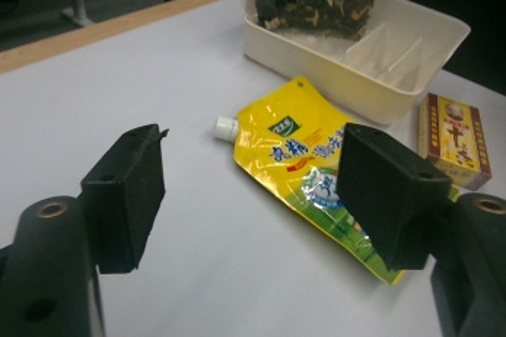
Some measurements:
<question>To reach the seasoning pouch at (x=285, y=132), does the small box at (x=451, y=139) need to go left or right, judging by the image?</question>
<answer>left</answer>
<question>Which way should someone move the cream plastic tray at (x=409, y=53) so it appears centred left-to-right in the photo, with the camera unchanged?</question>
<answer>left</answer>
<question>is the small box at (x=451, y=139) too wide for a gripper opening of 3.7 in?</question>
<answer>no</answer>
